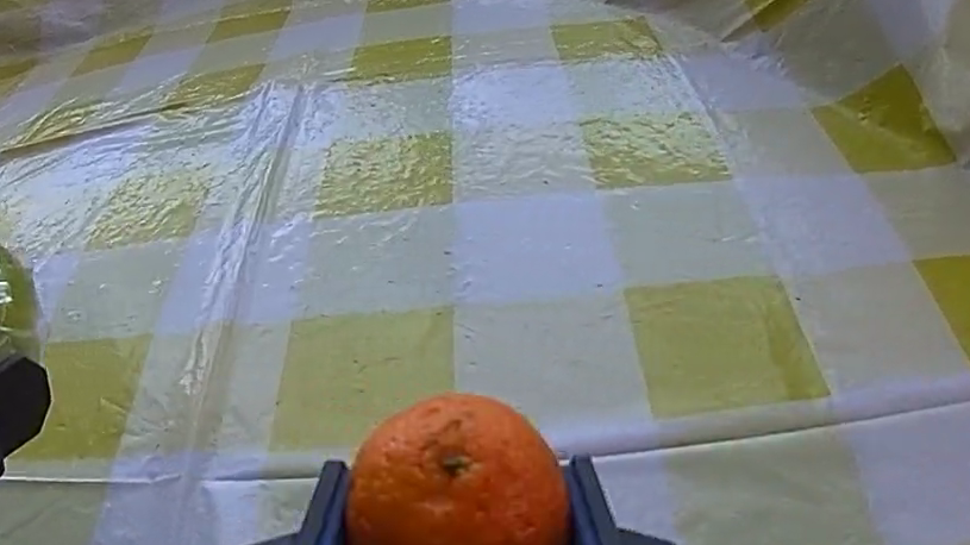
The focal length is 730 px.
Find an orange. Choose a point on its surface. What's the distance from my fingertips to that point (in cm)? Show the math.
Where the fingertips would meet: pixel (468, 505), depth ≈ 12.9 cm
Orange: pixel (461, 499), depth ≈ 9.8 cm
Forward = object depth - fingertip depth = 9.8 - 12.9 = -3.1 cm
Right of the fingertips ≈ -0.1 cm
Down from the fingertips ≈ -1.0 cm
Straight-line distance = sqrt(forward^2 + right^2 + down^2) = sqrt((-3.1)^2 + (-0.1)^2 + (-1.0)^2) = 3.3 cm
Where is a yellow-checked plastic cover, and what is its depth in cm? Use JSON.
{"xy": [639, 96], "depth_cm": 33.2}
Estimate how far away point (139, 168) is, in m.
0.343
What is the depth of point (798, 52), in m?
0.328
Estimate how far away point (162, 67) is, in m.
0.440
